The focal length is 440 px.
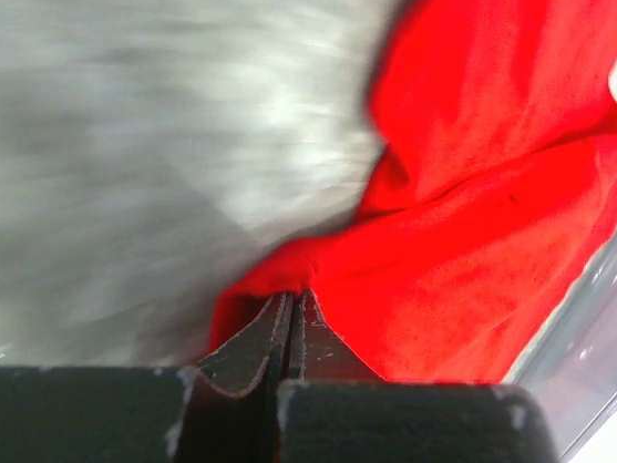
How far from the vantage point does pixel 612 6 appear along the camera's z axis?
176mm

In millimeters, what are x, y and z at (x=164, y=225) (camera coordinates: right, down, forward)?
(-36, -1, 110)

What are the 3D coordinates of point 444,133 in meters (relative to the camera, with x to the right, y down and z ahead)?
(0.046, -0.033, 0.147)

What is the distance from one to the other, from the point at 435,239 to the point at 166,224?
0.108 metres

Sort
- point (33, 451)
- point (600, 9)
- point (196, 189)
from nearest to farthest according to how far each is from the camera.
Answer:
1. point (33, 451)
2. point (196, 189)
3. point (600, 9)

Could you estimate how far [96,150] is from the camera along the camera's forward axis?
91 millimetres

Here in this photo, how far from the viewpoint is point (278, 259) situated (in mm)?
138

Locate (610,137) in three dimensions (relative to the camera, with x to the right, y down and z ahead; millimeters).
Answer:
(159, -49, 225)

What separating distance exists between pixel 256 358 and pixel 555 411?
529 millimetres

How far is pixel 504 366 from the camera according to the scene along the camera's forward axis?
408 mm

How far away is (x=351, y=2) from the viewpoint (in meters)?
0.110

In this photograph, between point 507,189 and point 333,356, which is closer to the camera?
point 333,356

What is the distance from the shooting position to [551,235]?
208 mm

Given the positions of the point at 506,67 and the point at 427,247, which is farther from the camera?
the point at 427,247

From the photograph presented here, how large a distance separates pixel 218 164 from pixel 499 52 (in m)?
0.102

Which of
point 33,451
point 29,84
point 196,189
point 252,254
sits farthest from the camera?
point 252,254

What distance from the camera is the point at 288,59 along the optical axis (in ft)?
0.353

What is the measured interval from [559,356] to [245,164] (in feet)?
1.680

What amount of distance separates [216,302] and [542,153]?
163 millimetres

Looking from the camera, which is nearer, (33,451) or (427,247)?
(33,451)

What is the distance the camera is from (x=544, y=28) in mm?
148

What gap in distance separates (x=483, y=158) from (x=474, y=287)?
60 millimetres

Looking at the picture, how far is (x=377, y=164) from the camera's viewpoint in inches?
5.86
